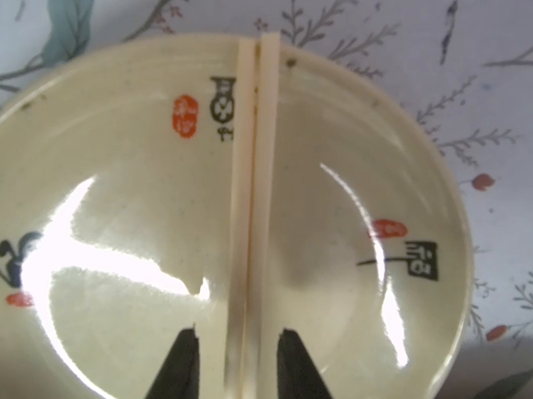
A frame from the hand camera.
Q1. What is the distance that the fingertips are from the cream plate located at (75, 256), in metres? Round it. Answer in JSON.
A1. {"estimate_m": 0.05}

